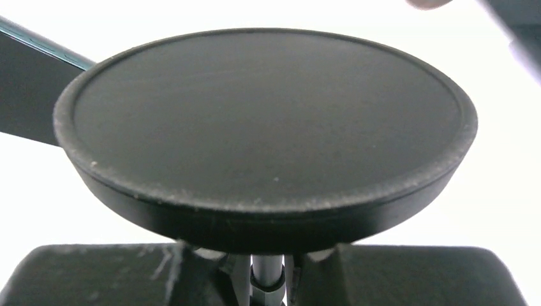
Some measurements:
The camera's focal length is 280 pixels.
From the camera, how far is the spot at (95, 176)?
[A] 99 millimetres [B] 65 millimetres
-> [B]
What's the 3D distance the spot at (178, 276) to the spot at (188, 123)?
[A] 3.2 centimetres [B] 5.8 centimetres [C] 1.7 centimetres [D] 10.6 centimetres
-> [B]
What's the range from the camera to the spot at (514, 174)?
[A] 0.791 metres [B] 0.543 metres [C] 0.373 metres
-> [C]
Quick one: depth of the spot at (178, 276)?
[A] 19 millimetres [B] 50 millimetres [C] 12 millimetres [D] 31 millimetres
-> [D]
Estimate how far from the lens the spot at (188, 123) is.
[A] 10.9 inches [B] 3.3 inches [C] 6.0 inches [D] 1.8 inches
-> [B]
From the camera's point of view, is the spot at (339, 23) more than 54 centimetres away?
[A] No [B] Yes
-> [A]
